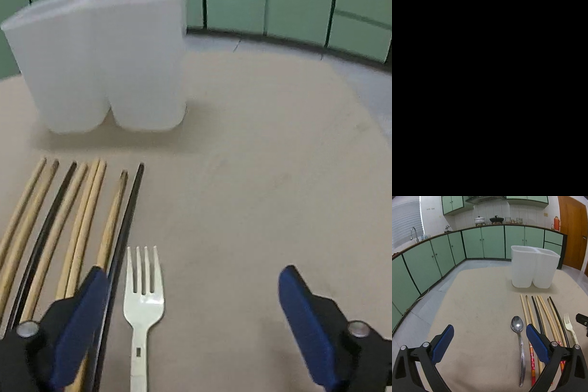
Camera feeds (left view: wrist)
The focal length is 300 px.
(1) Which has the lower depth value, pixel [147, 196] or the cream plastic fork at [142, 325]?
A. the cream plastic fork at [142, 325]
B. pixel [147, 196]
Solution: A.
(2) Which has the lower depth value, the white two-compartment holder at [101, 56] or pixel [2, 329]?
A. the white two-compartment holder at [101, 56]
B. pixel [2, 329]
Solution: B.
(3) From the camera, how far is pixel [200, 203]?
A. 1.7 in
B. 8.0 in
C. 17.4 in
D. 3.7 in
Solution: B.
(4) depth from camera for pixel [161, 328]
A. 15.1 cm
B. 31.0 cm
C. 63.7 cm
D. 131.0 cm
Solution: A.
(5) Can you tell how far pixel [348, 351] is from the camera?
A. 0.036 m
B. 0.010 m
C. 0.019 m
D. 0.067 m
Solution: D.
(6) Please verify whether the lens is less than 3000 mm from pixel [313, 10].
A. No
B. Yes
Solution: B.
